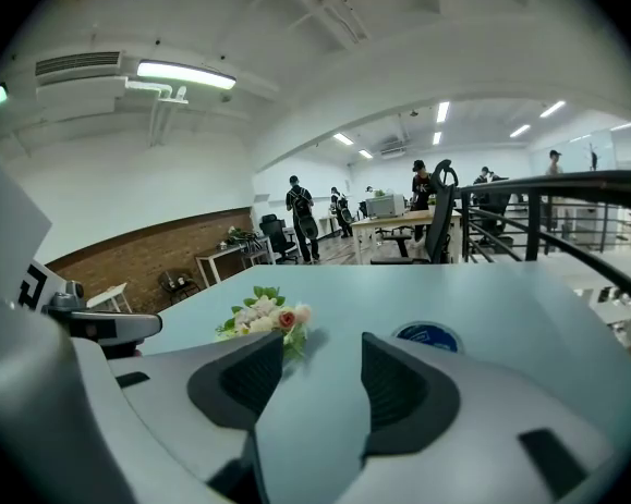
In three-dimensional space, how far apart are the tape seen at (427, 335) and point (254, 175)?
~3.862 m
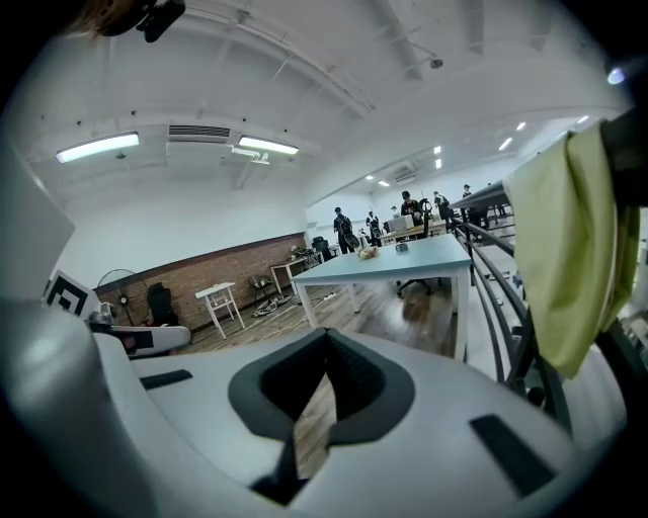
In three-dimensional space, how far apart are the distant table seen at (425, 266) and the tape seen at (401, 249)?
~0.425 m
